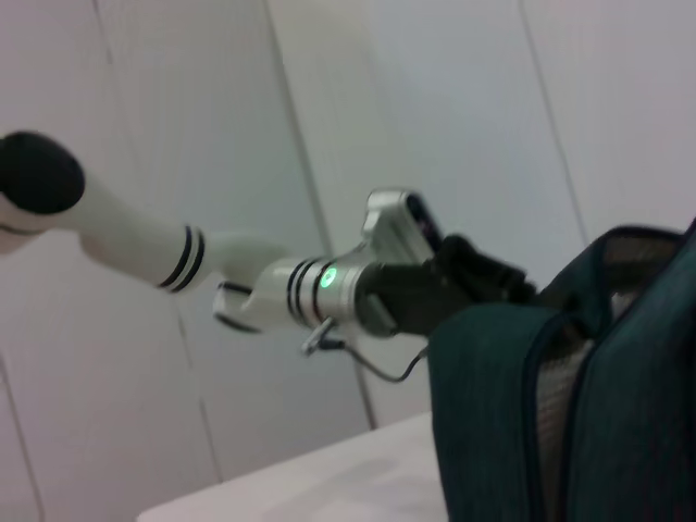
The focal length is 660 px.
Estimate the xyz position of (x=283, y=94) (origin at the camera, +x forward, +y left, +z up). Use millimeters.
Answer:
(1532, 167, 392)

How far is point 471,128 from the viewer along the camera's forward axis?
3.093 ft

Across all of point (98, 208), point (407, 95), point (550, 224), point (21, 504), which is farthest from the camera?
point (21, 504)

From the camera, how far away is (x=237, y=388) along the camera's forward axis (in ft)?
4.94

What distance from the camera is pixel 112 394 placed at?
144.0 centimetres

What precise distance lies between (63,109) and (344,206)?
2.086ft

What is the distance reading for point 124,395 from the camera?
1446 mm

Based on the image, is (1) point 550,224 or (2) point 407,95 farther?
(2) point 407,95

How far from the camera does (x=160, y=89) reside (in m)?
1.47

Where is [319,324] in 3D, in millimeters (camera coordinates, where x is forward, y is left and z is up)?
(456, 25, -43)

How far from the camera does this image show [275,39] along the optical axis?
151.9cm

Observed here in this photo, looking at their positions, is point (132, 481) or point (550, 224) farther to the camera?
point (132, 481)

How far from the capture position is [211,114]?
1.49 metres

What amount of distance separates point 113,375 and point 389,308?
1180 millimetres

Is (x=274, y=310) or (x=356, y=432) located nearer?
(x=274, y=310)

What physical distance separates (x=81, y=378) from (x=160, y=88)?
0.66 metres

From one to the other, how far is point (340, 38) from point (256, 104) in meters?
0.36

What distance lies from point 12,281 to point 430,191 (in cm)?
91.5

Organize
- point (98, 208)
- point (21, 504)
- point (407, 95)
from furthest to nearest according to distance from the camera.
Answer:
point (21, 504) > point (407, 95) > point (98, 208)

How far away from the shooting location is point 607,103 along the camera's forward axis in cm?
72.2

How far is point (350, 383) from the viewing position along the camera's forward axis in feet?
5.13

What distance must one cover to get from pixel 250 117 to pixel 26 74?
0.47m

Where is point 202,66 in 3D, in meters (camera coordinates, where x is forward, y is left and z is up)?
(1.494, 0.344, 0.443)
